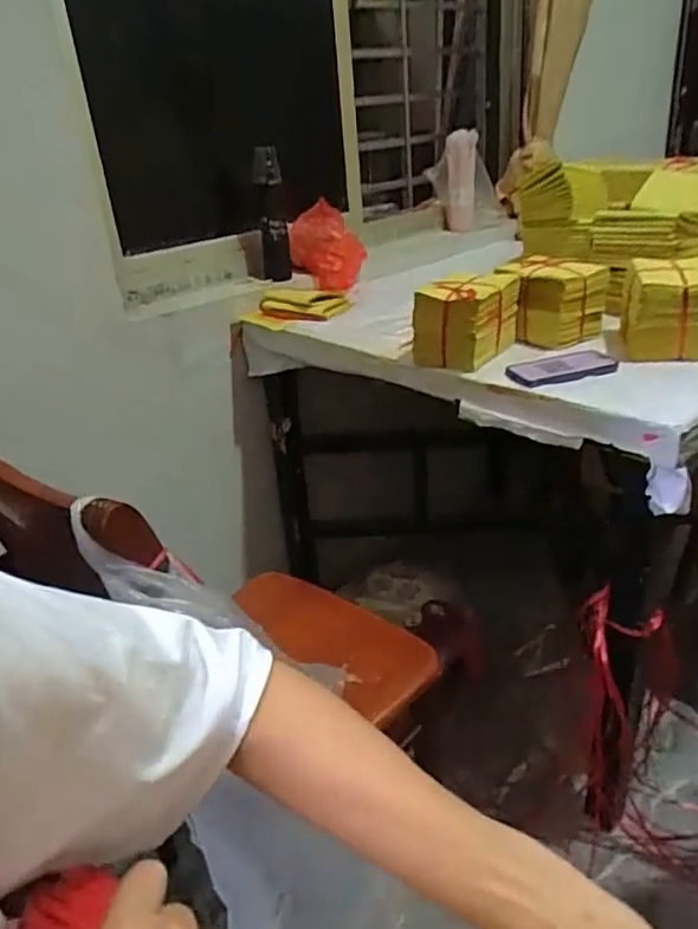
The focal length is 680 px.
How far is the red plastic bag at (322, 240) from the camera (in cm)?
167.3
